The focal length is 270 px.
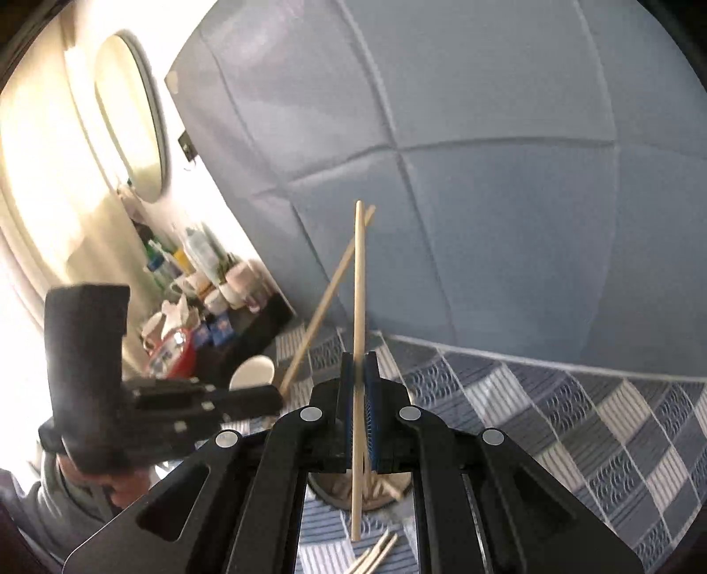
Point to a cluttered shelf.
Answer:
(190, 304)

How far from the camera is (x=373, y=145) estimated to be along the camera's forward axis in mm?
245

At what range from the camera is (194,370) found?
0.51 m

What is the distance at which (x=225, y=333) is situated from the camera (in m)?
0.56

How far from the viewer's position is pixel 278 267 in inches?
21.09

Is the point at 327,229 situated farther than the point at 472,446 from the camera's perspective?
Yes

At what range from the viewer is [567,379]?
28.4 cm

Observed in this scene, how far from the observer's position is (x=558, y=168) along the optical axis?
0.521 feet

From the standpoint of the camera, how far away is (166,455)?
93mm

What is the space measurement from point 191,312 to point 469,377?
0.69 metres

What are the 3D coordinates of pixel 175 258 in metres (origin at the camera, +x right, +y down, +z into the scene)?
(-0.570, -0.111, 0.734)

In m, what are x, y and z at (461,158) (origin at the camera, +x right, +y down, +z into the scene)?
(0.097, -0.121, 0.207)

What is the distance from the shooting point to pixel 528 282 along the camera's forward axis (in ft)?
0.83

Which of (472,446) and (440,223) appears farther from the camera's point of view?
(440,223)

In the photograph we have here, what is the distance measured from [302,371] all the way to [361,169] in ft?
1.25

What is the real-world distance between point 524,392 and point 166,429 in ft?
1.32

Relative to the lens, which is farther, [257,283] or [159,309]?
[159,309]

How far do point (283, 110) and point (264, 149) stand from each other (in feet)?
0.25
